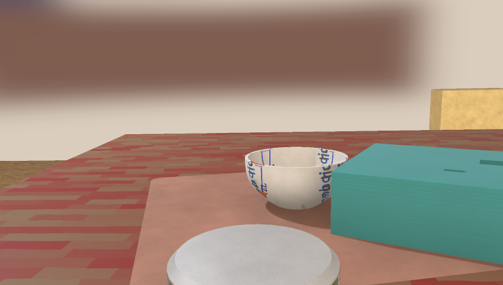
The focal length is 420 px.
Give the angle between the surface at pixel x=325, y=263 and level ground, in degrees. 1°.
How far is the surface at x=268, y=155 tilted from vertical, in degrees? 3°.
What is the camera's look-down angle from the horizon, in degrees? 10°.
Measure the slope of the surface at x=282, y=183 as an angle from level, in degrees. 77°.
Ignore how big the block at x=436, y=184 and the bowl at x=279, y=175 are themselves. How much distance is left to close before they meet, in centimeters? 0.7 cm.
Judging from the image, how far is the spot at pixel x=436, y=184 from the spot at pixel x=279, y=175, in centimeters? 12.2 cm.
